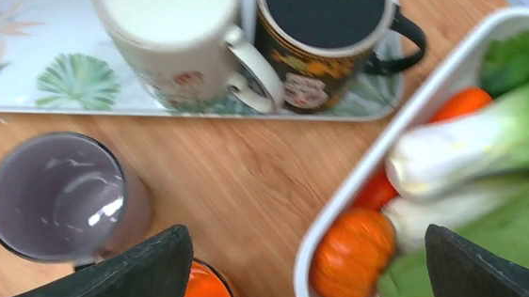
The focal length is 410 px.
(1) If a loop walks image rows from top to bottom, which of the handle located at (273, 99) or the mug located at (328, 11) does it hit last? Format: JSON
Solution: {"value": "the handle"}
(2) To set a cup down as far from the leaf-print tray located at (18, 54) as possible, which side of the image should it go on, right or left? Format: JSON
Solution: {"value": "right"}
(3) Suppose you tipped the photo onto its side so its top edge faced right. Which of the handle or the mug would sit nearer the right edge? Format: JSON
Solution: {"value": "the mug"}
